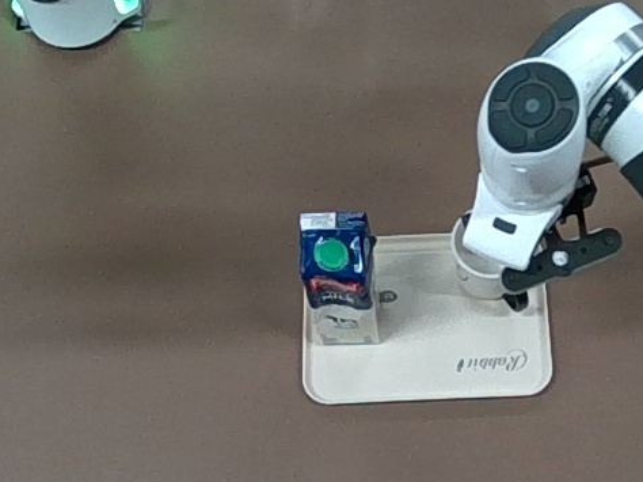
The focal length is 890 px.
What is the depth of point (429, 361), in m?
1.106
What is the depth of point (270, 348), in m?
1.121
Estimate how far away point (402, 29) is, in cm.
127.7
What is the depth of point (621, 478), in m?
1.053
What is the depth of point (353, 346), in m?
1.103
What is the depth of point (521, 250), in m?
0.794
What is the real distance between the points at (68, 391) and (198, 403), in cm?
16.4
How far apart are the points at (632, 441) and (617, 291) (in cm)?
19.5
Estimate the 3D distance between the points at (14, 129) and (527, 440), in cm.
82.0
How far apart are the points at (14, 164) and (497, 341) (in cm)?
70.2
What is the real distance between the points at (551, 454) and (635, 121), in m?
0.491
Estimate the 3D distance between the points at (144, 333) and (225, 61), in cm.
41.3
